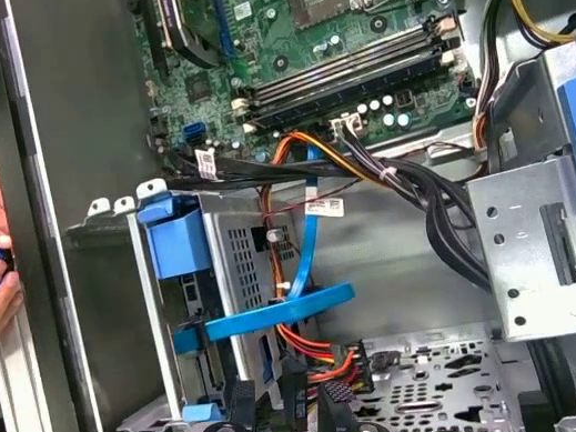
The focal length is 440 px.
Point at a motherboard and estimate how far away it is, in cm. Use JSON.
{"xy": [261, 49], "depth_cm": 34.2}
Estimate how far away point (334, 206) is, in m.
0.284
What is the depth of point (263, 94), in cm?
33.4
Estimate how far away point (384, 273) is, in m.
0.333
